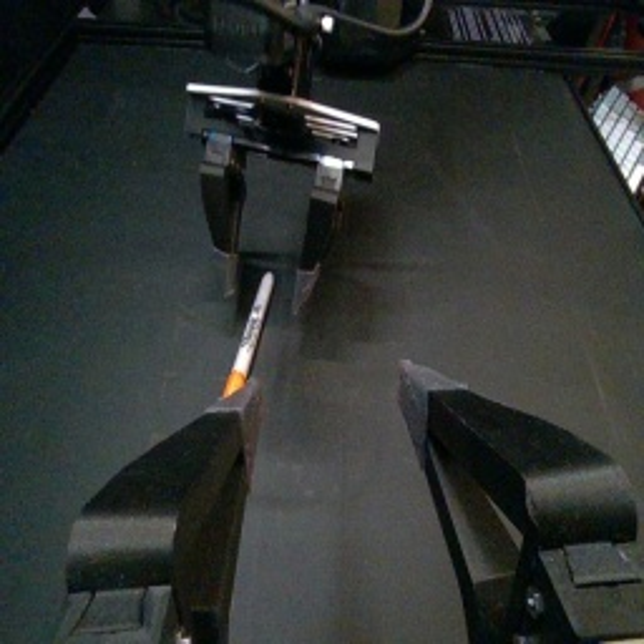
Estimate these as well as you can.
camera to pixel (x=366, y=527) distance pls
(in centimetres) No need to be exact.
around 26 centimetres
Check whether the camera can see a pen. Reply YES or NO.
YES
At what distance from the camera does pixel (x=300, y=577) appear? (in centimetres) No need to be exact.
around 25 centimetres
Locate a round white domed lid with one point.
I don't see the round white domed lid anywhere in the frame.
